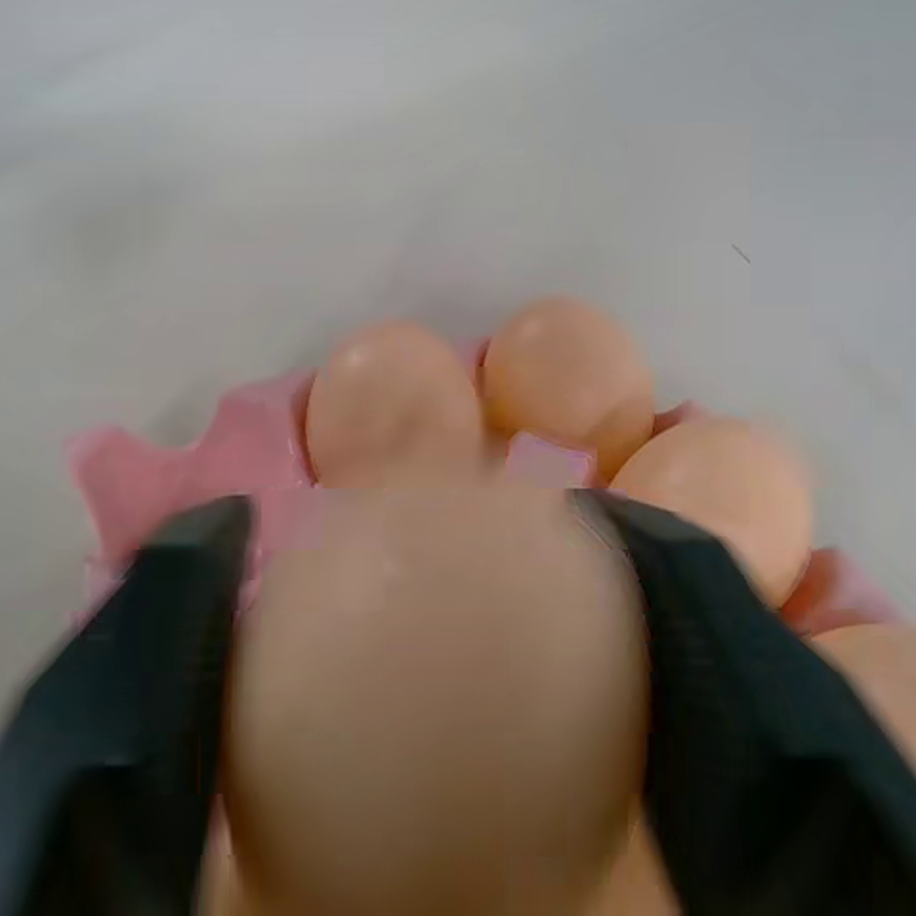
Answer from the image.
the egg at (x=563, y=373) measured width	1.4 inches
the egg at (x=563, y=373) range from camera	5.9 inches
